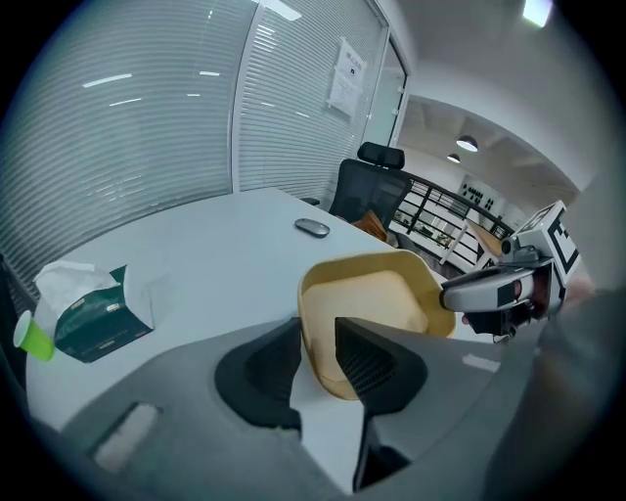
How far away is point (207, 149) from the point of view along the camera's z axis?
40.7 centimetres

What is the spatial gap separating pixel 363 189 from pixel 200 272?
1012 millimetres

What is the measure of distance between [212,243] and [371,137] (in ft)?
5.33

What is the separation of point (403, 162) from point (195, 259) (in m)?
1.21

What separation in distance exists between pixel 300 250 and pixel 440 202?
3.21m

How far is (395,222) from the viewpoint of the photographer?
2470 millimetres

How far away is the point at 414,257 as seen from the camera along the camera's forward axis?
0.494 ft

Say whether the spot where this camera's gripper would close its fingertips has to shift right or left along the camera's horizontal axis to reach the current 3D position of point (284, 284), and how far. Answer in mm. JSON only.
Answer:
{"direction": "left", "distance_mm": 63}

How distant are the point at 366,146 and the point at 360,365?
1244 millimetres

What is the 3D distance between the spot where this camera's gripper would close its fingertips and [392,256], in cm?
10.3

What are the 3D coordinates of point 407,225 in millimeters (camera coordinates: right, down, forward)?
(1608, -398, 2313)

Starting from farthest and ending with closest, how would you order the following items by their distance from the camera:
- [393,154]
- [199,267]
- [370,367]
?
1. [393,154]
2. [199,267]
3. [370,367]

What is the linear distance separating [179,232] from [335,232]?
0.44 metres

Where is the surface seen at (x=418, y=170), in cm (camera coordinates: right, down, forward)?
(256.2, -193.1, 298.2)

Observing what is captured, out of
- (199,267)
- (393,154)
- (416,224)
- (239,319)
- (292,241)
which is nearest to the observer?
(239,319)

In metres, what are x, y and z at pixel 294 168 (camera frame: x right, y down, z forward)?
(-0.112, -0.448, 0.768)

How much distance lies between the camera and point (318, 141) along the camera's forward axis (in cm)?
78.1

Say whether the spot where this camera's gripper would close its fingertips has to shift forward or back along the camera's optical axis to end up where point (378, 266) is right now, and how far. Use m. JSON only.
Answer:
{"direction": "forward", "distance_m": 0.050}

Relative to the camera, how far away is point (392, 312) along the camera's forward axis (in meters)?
0.14

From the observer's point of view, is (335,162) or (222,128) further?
(335,162)

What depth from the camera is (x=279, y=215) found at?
1.517 ft

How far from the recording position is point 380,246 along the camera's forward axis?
0.42m

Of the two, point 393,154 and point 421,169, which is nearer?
point 393,154

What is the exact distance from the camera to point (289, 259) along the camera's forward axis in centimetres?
31.1

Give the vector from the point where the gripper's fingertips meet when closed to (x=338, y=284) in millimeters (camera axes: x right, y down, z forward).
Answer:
(17, -16, 42)

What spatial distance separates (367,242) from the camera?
43.0 cm

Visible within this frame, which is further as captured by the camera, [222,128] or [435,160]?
[435,160]
